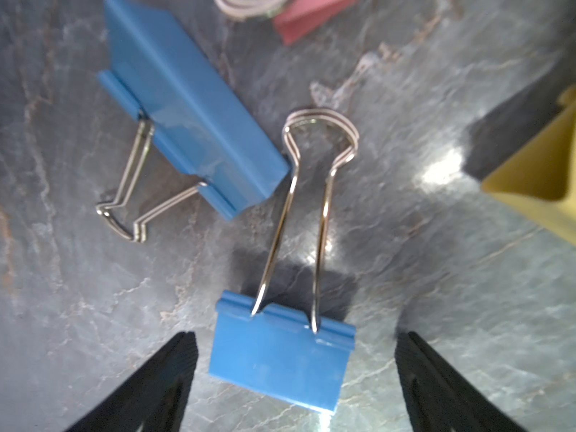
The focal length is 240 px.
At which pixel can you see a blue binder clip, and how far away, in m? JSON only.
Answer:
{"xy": [278, 362], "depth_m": 0.091}

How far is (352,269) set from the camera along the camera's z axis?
0.090 meters

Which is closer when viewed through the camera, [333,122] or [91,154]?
[333,122]

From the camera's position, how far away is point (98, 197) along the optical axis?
102mm

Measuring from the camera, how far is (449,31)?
0.177 ft

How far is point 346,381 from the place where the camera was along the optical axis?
0.396ft

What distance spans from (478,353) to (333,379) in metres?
0.059

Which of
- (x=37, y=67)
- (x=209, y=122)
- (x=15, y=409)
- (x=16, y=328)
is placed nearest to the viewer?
(x=209, y=122)

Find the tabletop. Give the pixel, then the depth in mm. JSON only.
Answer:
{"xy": [471, 298], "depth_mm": 84}

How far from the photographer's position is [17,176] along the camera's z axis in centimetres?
10.7

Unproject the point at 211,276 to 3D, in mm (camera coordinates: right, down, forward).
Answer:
(-33, 25, 108)

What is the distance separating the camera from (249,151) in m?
0.064

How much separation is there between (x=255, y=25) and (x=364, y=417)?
170 mm

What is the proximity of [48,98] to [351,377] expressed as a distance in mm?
163

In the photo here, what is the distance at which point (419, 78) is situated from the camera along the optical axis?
59 mm

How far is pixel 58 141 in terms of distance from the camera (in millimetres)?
93

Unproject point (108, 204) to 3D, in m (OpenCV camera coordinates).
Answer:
(-0.071, -0.004, 0.098)

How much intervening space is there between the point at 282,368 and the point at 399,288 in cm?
5.1
